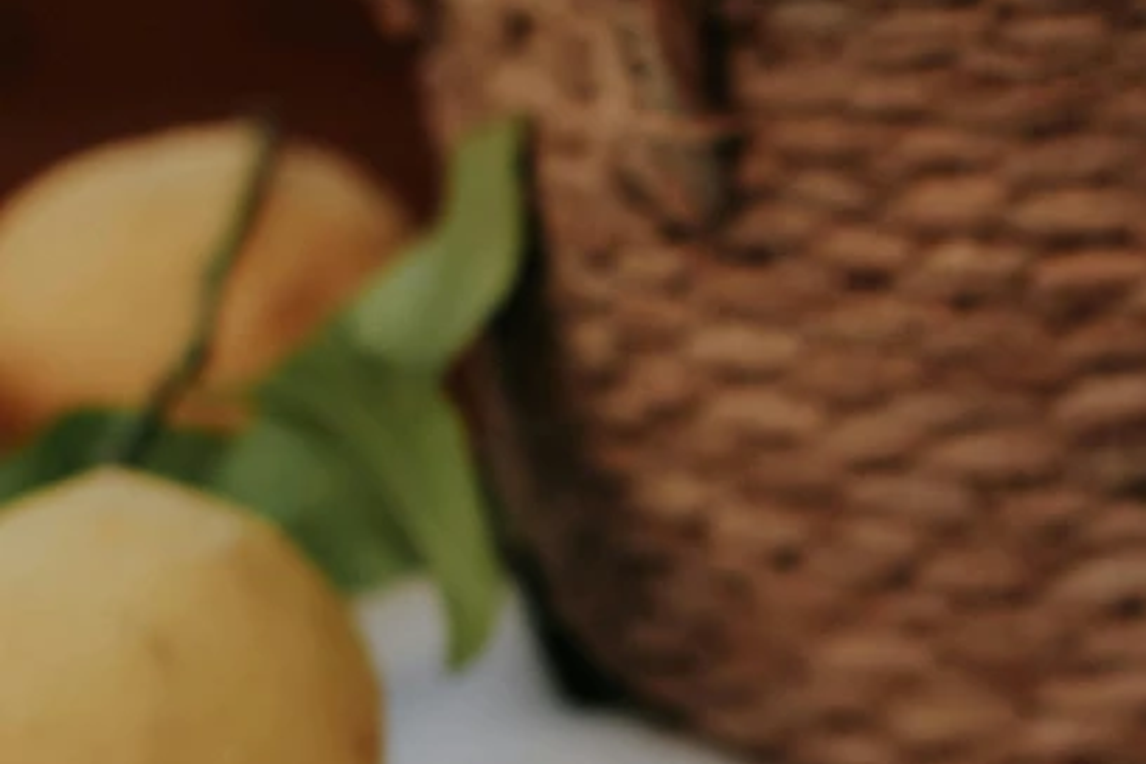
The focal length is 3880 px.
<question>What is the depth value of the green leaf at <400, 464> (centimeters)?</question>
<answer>75.5cm</answer>
